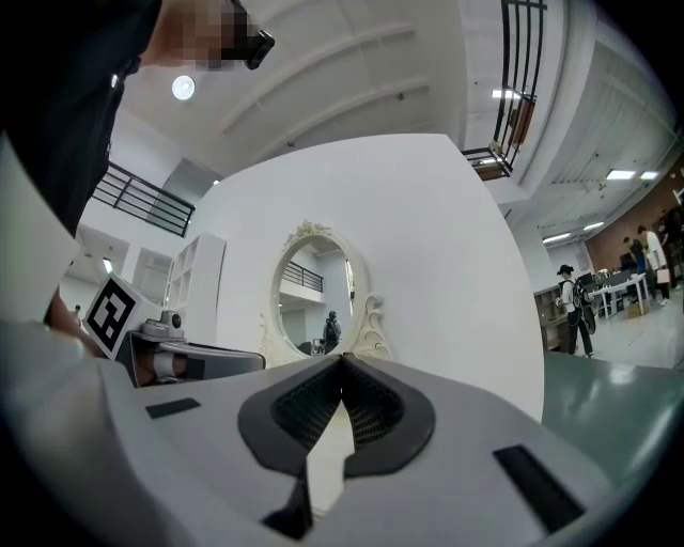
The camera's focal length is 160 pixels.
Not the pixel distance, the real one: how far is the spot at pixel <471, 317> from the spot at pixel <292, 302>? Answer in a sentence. The straight-line distance between the spot at pixel <471, 317> and the spot at pixel <292, 302> is 784 mm.
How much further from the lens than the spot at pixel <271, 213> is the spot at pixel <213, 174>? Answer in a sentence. The depth offset of the spot at pixel <213, 174> relative to the spot at pixel <271, 213> is 2251 mm.
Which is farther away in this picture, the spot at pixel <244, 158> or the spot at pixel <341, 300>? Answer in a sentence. Given the spot at pixel <244, 158> and the spot at pixel <341, 300>, the farther one from the lens is the spot at pixel <244, 158>.
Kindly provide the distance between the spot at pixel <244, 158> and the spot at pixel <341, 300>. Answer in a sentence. The distance separating the spot at pixel <244, 158> and the spot at pixel <341, 300> is roughly 5309 mm.
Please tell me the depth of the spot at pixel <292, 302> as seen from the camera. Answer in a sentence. Relative to the camera, the spot at pixel <292, 302> sits at a depth of 812 mm.
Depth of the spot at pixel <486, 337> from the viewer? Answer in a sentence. The spot at pixel <486, 337> lies at roughly 411 mm from the camera.
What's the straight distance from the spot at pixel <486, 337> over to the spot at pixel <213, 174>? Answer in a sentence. The real-world distance between the spot at pixel <486, 337> and the spot at pixel <213, 174> is approximately 5774 mm.
